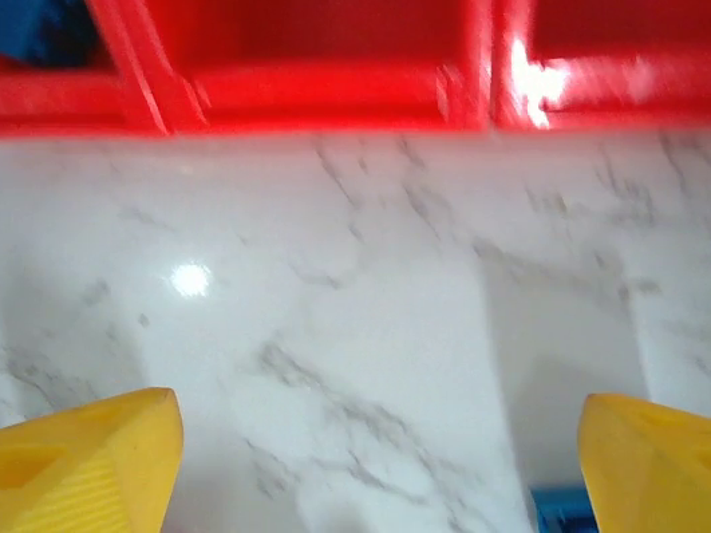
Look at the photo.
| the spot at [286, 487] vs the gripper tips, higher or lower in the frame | lower |
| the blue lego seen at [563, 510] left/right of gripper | right |
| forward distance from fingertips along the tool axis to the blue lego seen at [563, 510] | 45mm |
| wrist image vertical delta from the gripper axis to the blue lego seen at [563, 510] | down by 85mm |
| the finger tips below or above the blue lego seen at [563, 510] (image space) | above |
